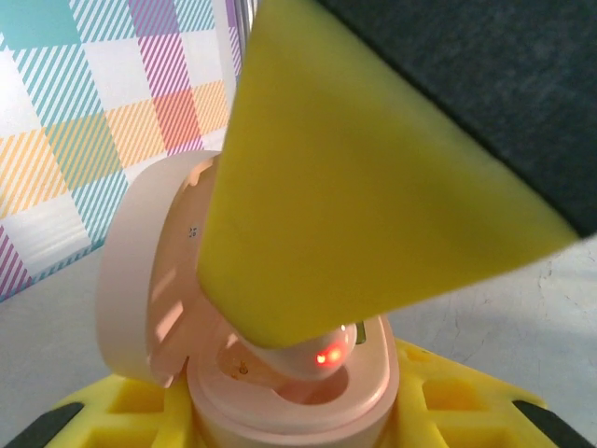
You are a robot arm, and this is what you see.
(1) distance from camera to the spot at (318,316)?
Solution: Around 0.041 metres
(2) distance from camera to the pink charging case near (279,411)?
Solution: Around 0.054 metres
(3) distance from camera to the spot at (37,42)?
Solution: Around 0.437 metres
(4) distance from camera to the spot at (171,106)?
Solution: Around 0.622 metres
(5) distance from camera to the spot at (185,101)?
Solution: Around 0.646 metres
